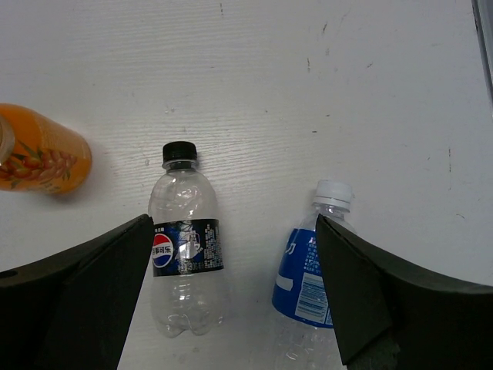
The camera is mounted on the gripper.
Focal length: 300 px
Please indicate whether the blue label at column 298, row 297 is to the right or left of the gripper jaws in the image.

right

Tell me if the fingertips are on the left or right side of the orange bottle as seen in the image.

right

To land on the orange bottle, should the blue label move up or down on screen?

up

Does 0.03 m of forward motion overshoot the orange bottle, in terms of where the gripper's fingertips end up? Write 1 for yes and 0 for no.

0

